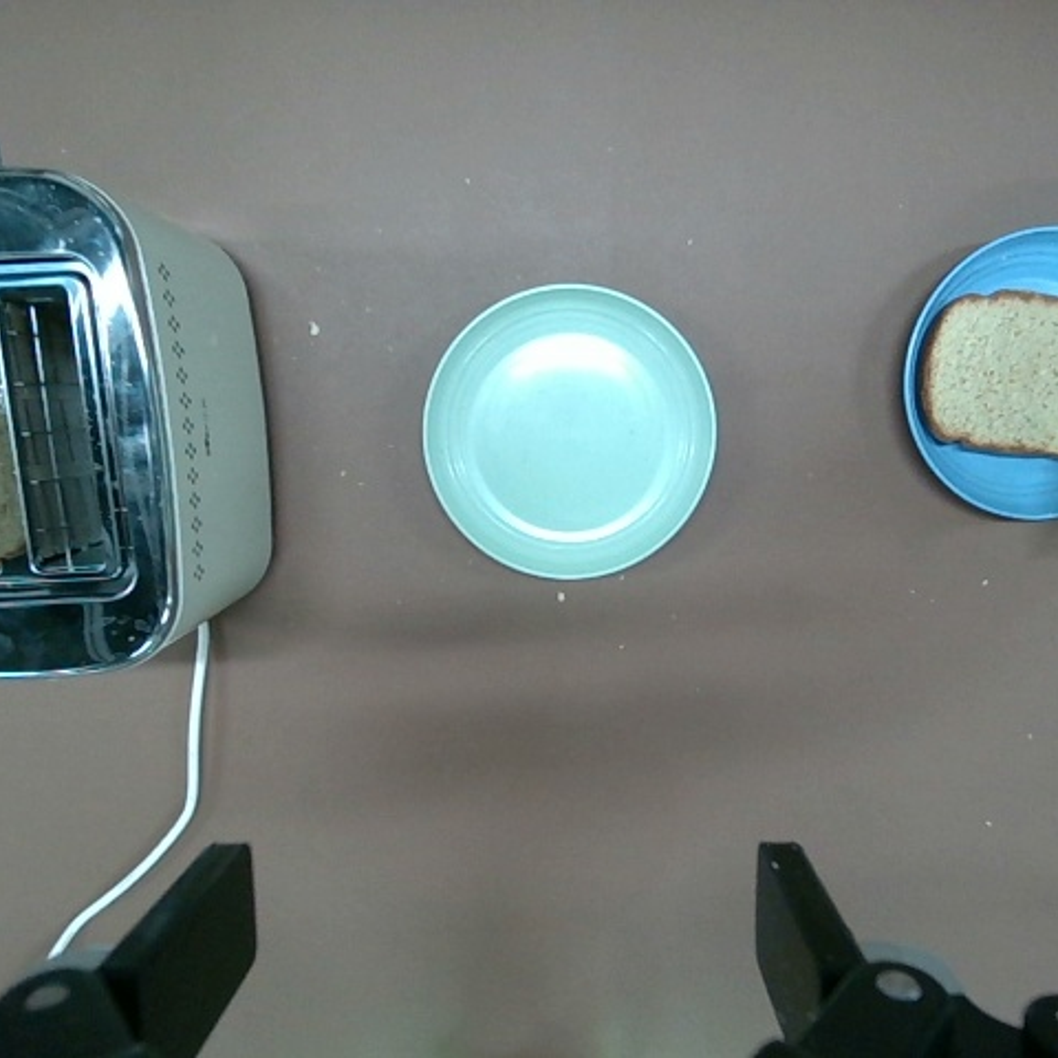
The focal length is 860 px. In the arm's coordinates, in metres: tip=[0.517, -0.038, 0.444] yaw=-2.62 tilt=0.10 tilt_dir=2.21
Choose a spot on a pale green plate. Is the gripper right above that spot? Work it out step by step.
Pale green plate: pixel (569, 433)
Spot straight below the gripper: (541, 512)
Error right in the picture ≈ 0.021 m
Error up in the picture ≈ 0.055 m
Picture right, in the arm's axes = (cos(yaw), sin(yaw)) = (cos(-2.62), sin(-2.62)) = (-0.867, -0.498)
Picture up, in the arm's axes = (-sin(yaw), cos(yaw)) = (0.498, -0.867)
Move = error right × picture right + error up × picture up = 0.021 × (-0.867, -0.498) + 0.055 × (0.498, -0.867) = (0.009, -0.058) m
New position = tip + move = (0.517, -0.038) + (0.009, -0.058) = (0.526, -0.096) m
Length of the move = √(0.009² + (-0.058)²) = 0.059 m
Lined up (within 0.02 m)? 0.059 ≥ 0.02, so no
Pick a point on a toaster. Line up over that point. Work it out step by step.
Toaster: pixel (181, 441)
Spot straight below the gripper: (541, 512)
Error right in the picture ≈ -0.181 m
Error up in the picture ≈ 0.064 m
Picture right, in the arm's axes = (cos(yaw), sin(yaw)) = (cos(-2.62), sin(-2.62)) = (-0.867, -0.498)
Picture up, in the arm's axes = (-sin(yaw), cos(yaw)) = (0.498, -0.867)
Move = error right × picture right + error up × picture up = -0.181 × (-0.867, -0.498) + 0.064 × (0.498, -0.867) = (0.189, 0.035) m
New position = tip + move = (0.517, -0.038) + (0.189, 0.035) = (0.706, -0.003) m
Length of the move = √(0.189² + 0.035²) = 0.192 m
Lined up already (within 0.02 m)? 0.192 ≥ 0.02, so no
